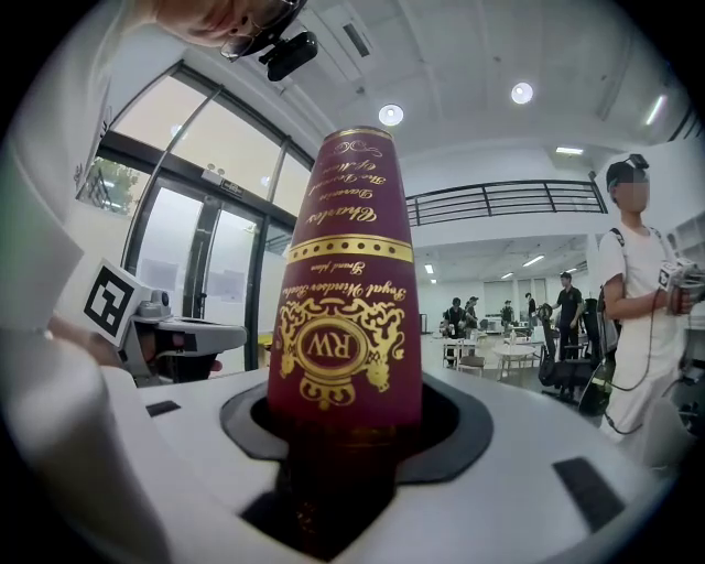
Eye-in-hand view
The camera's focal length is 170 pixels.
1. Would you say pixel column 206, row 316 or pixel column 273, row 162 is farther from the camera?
Pixel column 273, row 162
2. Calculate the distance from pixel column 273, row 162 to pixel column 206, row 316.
2.90m
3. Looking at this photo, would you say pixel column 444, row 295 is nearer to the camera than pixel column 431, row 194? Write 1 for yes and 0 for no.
0
